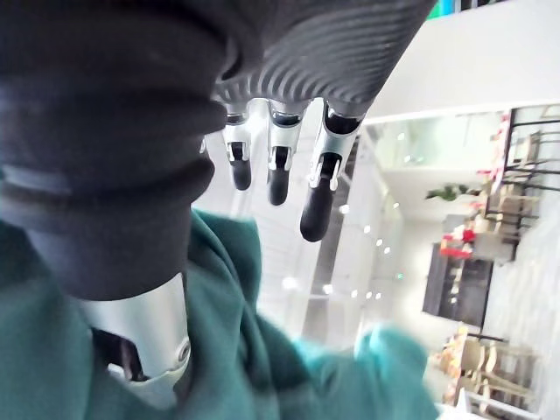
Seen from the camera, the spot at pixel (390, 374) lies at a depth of 6.1 inches.
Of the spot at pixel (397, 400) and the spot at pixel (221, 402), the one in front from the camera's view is the spot at pixel (221, 402).
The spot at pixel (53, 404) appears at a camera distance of 2.8 inches.
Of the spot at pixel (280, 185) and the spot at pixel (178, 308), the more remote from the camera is the spot at pixel (280, 185).
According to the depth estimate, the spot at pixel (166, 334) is 2.9 inches from the camera.
